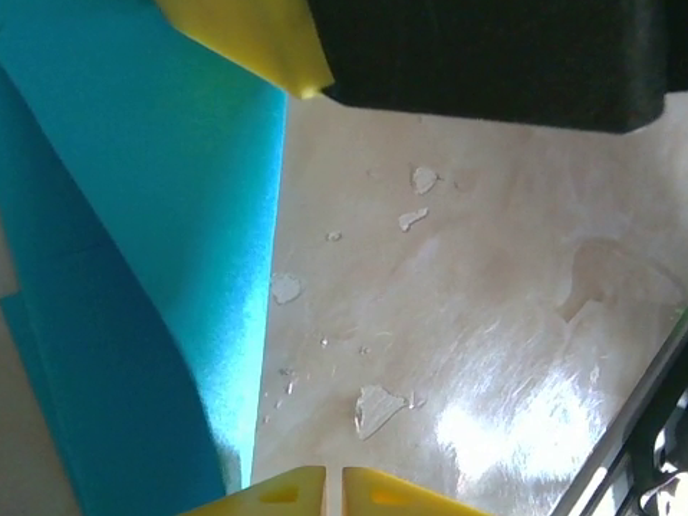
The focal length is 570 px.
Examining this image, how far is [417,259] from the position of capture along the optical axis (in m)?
0.143

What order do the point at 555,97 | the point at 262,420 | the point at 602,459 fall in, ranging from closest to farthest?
the point at 555,97, the point at 262,420, the point at 602,459

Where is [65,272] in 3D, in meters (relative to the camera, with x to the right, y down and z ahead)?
(-0.043, 0.002, 0.086)

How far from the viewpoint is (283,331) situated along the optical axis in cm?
11.7

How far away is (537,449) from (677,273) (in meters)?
0.131

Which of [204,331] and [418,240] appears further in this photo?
[418,240]

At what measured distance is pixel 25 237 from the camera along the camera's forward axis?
0.082 metres

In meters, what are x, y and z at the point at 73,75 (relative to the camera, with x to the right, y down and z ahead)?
(-0.040, -0.027, 0.084)

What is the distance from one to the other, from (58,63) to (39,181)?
0.017 meters

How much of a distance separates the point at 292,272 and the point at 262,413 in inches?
1.17

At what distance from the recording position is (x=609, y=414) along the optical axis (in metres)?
0.237

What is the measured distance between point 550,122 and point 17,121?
0.235ft

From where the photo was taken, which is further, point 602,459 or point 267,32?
point 602,459

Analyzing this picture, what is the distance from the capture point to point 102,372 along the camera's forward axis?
0.091 metres

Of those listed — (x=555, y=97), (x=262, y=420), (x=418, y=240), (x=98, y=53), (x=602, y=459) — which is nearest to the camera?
(x=555, y=97)

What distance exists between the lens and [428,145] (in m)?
0.141

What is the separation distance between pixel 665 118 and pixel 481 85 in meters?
0.216

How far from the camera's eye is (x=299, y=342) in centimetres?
12.0

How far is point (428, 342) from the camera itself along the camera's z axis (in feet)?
0.491

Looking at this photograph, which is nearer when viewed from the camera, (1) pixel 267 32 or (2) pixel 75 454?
(1) pixel 267 32

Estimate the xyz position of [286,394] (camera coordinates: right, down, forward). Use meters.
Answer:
(-0.012, 0.029, 0.119)

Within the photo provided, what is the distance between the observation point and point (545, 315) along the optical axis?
19.0 cm

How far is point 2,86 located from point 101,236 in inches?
0.98
